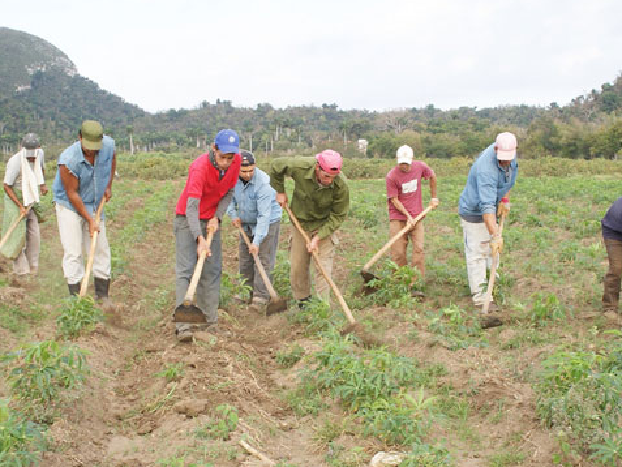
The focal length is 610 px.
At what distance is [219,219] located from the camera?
5861 mm

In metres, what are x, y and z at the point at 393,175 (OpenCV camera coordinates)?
(1.01, -0.71, 7.44)

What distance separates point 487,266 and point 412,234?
3.29ft

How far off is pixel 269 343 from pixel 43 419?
2419mm

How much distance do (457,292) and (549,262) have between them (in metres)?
2.15

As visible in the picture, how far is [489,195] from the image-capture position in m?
6.11

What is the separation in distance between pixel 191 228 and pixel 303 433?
7.29 feet

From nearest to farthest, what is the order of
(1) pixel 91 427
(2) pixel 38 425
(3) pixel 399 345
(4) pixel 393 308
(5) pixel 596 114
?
(2) pixel 38 425
(1) pixel 91 427
(3) pixel 399 345
(4) pixel 393 308
(5) pixel 596 114

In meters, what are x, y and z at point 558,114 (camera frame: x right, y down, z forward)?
(30.19, -14.54, 73.43)

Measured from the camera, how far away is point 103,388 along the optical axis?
15.6ft

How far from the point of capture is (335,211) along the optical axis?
648 cm

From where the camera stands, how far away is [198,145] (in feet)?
256

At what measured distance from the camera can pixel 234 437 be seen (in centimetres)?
372

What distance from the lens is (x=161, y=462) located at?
3.42m

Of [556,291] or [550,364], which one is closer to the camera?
[550,364]

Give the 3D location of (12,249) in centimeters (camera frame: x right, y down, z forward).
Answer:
(-372, 20, 769)

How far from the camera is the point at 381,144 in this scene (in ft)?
180

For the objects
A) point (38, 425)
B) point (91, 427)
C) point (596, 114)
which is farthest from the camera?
point (596, 114)

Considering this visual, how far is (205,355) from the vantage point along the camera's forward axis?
4988 millimetres

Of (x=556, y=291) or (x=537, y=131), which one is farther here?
(x=537, y=131)

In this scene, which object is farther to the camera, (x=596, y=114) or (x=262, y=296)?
(x=596, y=114)

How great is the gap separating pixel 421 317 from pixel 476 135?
51.0 metres

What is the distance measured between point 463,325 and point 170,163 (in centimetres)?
3243
